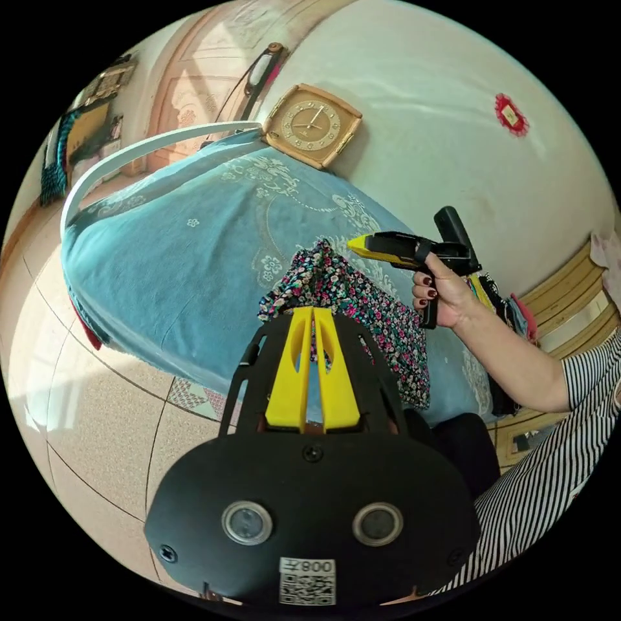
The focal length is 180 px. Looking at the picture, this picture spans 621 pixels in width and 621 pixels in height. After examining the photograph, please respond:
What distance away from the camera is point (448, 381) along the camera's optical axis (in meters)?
0.550

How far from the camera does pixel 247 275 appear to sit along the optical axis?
34.6 cm

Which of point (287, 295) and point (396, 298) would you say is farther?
point (396, 298)

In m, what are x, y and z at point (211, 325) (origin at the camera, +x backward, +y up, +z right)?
(-0.273, -0.014, -0.165)

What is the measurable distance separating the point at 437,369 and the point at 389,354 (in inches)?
12.59

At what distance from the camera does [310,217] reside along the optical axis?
1.823ft

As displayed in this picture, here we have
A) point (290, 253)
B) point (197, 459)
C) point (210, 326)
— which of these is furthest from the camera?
point (290, 253)

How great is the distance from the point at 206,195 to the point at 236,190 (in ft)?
0.326

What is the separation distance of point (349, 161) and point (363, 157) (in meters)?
0.093

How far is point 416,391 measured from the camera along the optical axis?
1.226ft

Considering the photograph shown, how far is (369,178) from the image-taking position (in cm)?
93.8

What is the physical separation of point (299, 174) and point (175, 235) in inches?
26.31

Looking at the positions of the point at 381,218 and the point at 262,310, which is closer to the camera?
the point at 262,310

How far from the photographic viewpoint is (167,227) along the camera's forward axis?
0.966ft

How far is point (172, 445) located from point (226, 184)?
3.558ft

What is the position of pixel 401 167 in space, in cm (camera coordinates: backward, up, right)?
(-82.4, 92.5, 55.2)

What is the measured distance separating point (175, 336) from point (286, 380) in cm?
26.7

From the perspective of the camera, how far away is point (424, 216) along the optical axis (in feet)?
3.367

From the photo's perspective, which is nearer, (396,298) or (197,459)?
(197,459)

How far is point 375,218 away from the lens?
2.798 ft

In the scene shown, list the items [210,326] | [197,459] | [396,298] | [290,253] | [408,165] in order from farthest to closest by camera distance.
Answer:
[408,165] > [396,298] > [290,253] > [210,326] > [197,459]

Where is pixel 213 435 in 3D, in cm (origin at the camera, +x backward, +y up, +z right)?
(-68.4, -56.3, -47.4)

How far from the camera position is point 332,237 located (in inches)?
22.10
